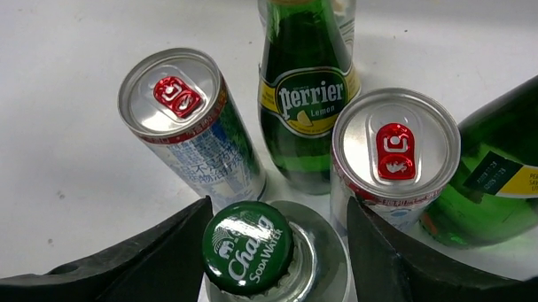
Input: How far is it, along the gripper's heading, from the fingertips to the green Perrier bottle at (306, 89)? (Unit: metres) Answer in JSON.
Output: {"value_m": 0.052}
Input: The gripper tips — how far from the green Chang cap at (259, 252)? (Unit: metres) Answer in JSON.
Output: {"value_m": 0.054}
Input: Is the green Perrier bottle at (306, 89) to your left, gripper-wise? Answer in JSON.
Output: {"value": false}
